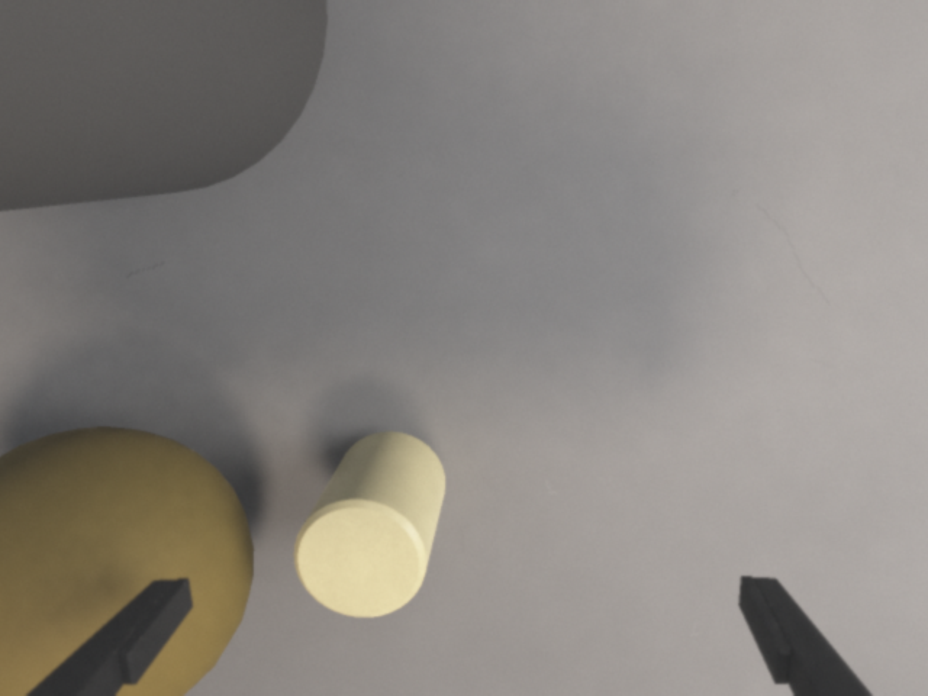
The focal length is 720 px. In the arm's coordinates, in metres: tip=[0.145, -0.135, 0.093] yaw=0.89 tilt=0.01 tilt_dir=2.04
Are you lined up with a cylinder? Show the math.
Cylinder: at (373, 527)
Going straight down, the gripper lands at: (483, 449)
Offset right in the image ≈ -0.021 m
Offset up in the image ≈ 0.001 m
Image right, in the arm's axes = (cos(yaw), sin(yaw)) = (cos(0.89), sin(0.89)) = (0.629, 0.777)
Image up, in the arm's axes = (-sin(yaw), cos(yaw)) = (-0.777, 0.629)
Move = offset right × image right + offset up × image up = -0.021 × (0.629, 0.777) + 0.001 × (-0.777, 0.629) = (-0.014, -0.016) m
Target = tip + move = (0.145, -0.135) + (-0.014, -0.016) = (0.131, -0.151) m
Length of the move = √((-0.014)² + (-0.016)²) = 0.021 m
Lined up (within 0.02 m)? 0.021 ≥ 0.02, so no
